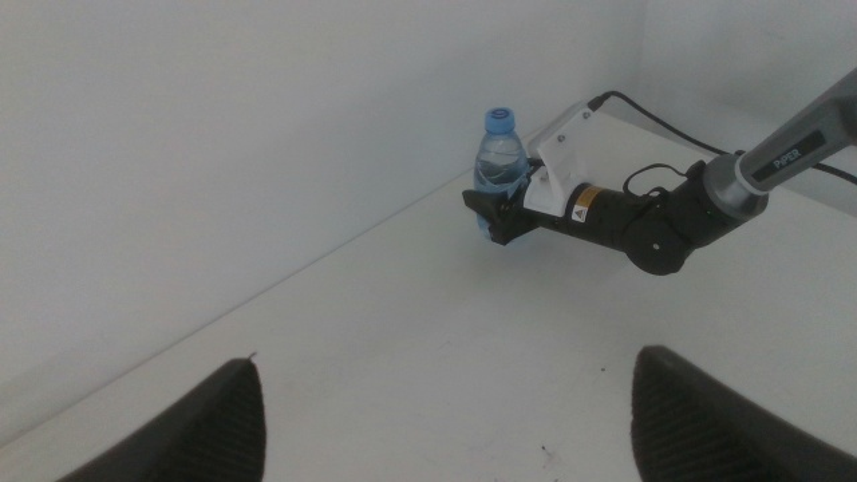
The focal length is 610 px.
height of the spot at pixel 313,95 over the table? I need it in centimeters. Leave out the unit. 21.1
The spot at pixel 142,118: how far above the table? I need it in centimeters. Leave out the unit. 26.2
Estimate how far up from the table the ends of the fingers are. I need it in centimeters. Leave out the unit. 40.2
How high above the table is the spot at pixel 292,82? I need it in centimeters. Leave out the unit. 23.5
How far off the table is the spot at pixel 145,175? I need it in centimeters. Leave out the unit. 21.0
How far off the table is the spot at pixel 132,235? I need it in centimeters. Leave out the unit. 15.7
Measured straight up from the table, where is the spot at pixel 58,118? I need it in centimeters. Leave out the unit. 29.1
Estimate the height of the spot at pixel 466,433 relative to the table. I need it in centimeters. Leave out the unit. 0.0
